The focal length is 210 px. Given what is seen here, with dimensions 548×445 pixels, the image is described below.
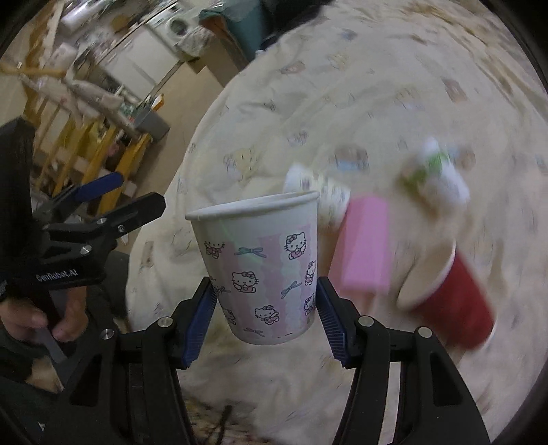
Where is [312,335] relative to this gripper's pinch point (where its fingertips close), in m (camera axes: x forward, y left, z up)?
(0.088, -0.053, -0.088)

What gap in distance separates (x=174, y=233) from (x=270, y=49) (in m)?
0.441

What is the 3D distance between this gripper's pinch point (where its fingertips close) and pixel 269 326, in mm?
37

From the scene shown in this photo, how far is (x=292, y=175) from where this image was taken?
8.43 inches

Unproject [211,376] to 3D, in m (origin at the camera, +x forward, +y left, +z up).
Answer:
(0.233, 0.075, -0.205)

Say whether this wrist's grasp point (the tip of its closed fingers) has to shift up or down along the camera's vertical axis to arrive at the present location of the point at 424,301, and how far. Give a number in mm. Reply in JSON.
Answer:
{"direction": "down", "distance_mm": 28}

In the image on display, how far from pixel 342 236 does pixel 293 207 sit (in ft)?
0.463

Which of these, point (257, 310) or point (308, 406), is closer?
point (257, 310)

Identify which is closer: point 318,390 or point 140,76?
point 318,390

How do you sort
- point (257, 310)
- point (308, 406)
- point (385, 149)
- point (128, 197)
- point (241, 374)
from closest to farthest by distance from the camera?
point (257, 310) → point (308, 406) → point (241, 374) → point (385, 149) → point (128, 197)

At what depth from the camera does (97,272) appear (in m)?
0.087

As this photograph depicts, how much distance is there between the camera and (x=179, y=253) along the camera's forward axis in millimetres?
295

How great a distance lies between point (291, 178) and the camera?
0.214 metres

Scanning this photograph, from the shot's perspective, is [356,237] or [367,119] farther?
[367,119]

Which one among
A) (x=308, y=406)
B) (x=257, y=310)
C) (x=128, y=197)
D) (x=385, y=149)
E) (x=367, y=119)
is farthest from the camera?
(x=128, y=197)

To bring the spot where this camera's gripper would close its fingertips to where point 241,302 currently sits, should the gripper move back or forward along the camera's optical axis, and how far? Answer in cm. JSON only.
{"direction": "back", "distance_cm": 3.8}

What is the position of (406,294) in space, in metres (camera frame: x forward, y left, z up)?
(0.170, -0.142, -0.068)

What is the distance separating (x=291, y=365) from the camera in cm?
21.3

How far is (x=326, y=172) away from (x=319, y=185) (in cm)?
7.2

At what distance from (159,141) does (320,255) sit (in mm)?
1555

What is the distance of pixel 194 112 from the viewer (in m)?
1.287

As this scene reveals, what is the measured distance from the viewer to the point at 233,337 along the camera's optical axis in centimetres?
23.2

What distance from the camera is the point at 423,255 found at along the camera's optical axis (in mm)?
198

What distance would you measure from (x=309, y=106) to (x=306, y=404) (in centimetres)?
43.3

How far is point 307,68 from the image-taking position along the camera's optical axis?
0.299 meters

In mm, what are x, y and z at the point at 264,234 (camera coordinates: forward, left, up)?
(79, 0, -3)

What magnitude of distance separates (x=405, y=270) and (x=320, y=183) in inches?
5.64
